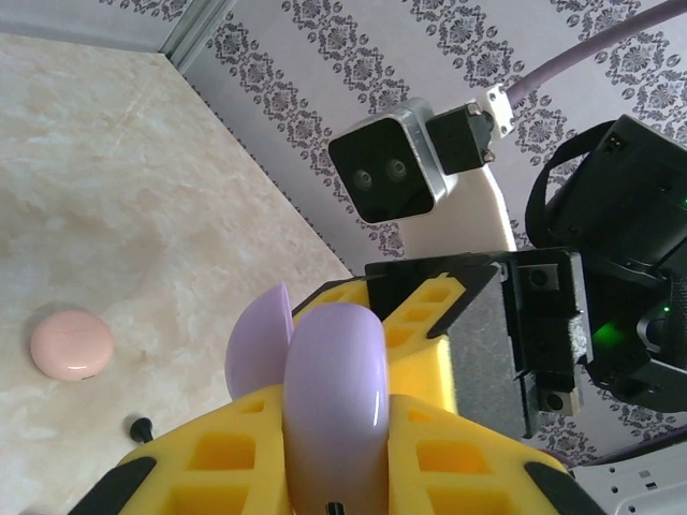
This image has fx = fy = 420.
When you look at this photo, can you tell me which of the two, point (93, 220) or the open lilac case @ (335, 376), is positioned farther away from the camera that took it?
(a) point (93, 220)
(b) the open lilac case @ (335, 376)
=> (a)
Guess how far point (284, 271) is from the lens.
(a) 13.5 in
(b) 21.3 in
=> (b)
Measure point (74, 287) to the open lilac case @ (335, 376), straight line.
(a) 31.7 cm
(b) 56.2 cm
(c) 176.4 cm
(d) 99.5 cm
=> (a)
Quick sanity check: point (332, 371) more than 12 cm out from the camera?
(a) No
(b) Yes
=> (a)
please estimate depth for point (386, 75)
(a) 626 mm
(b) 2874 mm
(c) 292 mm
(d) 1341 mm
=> (a)
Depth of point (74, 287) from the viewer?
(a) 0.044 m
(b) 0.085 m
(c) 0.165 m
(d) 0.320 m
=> (d)
